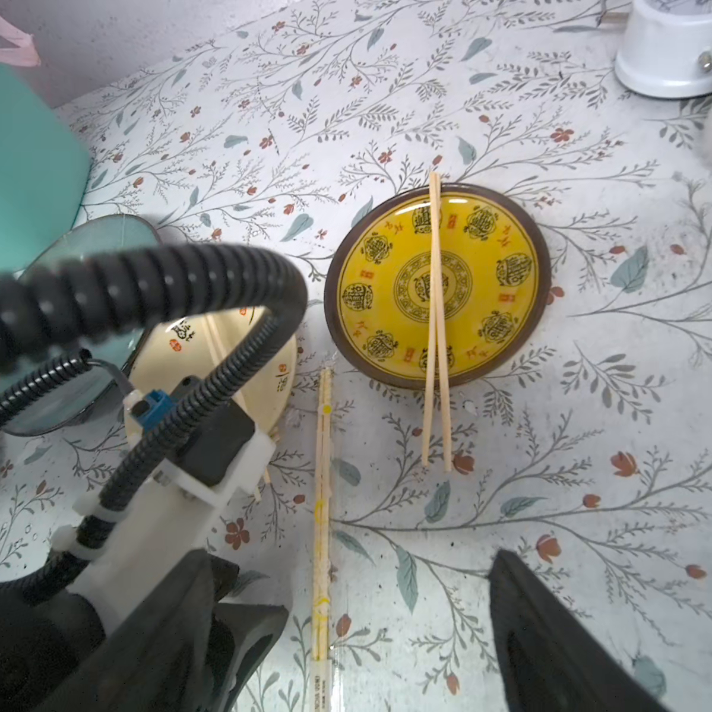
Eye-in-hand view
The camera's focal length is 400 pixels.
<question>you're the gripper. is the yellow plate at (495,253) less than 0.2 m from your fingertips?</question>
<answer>No</answer>
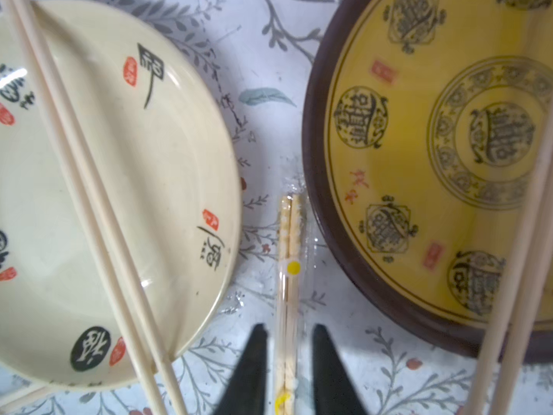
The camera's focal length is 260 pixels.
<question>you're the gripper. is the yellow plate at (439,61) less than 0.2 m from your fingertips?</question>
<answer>Yes</answer>
